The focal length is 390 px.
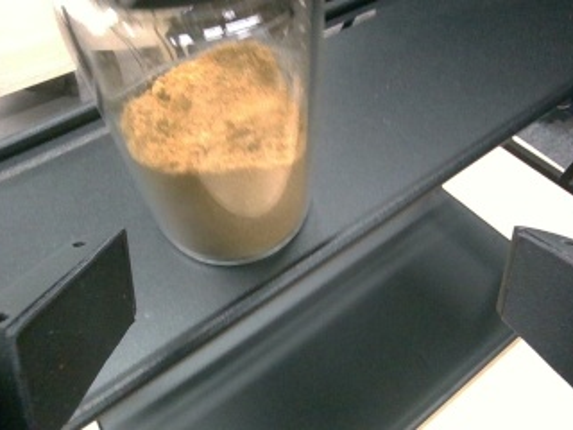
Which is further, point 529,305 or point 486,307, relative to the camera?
point 486,307

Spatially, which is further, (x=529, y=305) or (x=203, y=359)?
(x=203, y=359)

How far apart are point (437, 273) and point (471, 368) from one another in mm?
107

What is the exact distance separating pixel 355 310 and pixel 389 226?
125 mm

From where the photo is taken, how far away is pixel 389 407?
0.369m

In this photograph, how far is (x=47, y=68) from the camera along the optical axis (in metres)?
1.376

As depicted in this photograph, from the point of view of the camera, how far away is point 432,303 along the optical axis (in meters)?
0.431

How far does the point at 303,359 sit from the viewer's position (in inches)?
15.66

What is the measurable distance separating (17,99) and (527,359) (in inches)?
77.53

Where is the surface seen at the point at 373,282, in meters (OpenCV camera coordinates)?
(0.099, 0.077, 0.449)

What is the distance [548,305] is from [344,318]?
1.169 feet

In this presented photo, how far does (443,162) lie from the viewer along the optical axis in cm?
17.6

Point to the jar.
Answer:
(217, 153)

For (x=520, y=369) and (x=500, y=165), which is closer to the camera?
(x=520, y=369)

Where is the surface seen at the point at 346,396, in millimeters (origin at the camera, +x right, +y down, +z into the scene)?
(58, 175, 375)

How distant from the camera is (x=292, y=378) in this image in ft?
1.266

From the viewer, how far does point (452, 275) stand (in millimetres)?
452

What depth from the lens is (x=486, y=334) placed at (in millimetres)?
409
